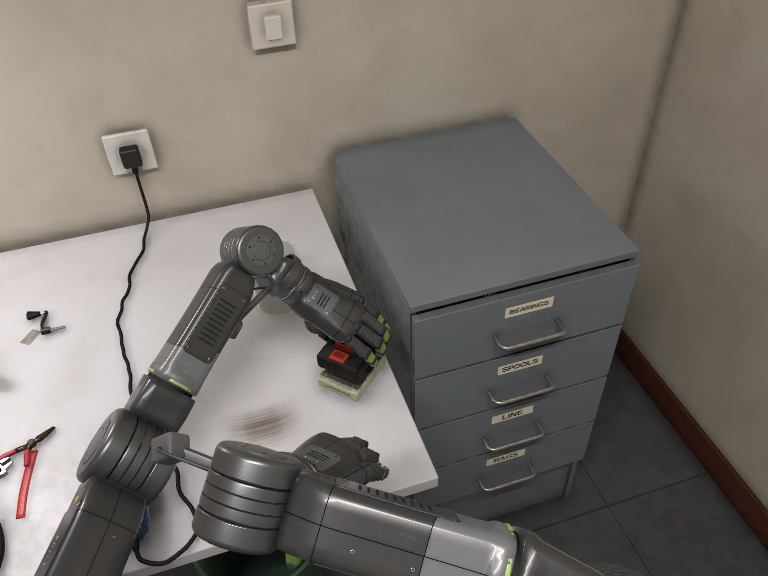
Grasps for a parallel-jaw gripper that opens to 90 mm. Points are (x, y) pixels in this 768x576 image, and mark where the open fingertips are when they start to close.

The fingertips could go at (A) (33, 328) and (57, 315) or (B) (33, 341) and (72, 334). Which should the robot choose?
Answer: A

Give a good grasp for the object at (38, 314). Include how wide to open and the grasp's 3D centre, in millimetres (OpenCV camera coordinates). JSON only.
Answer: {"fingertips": [[42, 341], [44, 307]], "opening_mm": 87, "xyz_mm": [-592, 64, 1215]}

